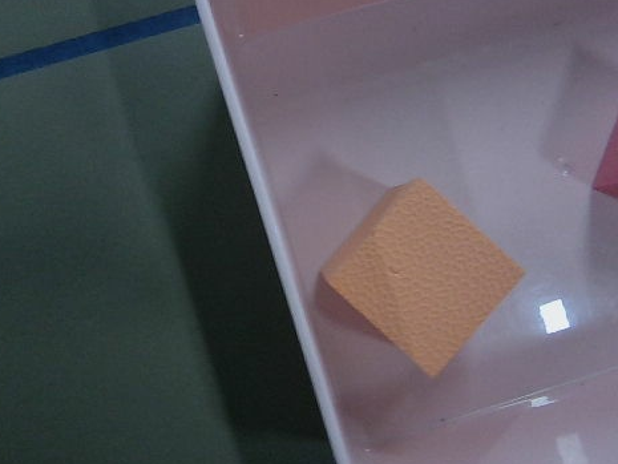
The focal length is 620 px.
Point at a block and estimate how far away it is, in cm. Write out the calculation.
Pixel: (419, 270)
Endpoints: (375, 325), (468, 221)
Size in the image = sqrt((468 - 375)^2 + (325 - 221)^2) = 140 px
Actual size: about 6.0 cm
Depth = focal length * actual size / size in the image = 620 * 6.0 / 140 = 26.6 cm
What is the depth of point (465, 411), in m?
0.315
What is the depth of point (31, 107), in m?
0.319
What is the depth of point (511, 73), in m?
0.322
